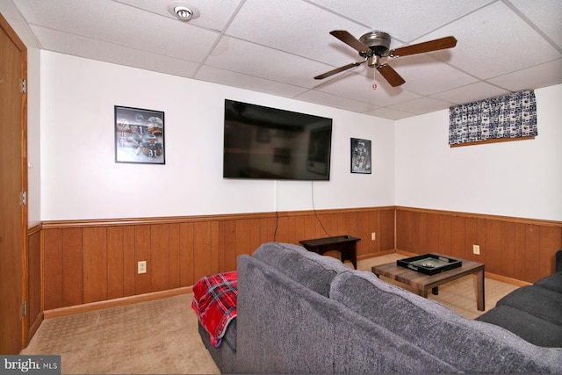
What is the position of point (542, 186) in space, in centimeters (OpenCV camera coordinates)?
(300, -1, 315)

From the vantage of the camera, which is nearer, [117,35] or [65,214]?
[117,35]

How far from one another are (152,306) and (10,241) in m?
1.32

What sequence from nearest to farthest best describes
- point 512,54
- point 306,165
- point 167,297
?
point 512,54
point 167,297
point 306,165

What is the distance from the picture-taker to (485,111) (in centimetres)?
357

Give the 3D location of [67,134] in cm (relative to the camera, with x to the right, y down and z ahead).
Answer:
(-194, -48, 248)

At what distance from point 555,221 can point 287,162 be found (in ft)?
10.1

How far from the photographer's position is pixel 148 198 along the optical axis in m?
2.83

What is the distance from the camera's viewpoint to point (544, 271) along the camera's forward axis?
3127mm

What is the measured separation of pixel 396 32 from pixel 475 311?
2645mm

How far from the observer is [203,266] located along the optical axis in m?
3.11

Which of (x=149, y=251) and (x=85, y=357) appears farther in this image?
(x=149, y=251)

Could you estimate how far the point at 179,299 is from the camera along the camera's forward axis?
112 inches

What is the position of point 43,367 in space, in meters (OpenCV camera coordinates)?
(-1.27, 0.96, 1.46)

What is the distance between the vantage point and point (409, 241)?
14.9ft

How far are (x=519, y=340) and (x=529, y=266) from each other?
346 centimetres

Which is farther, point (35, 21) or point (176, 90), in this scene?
point (176, 90)

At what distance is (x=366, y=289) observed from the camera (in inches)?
39.5

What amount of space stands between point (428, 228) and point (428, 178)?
783mm

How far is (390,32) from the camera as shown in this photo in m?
2.01

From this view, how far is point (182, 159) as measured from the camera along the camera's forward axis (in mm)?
2982

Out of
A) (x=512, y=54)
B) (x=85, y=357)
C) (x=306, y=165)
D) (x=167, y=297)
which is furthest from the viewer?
(x=306, y=165)

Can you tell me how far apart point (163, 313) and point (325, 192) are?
2.54 meters
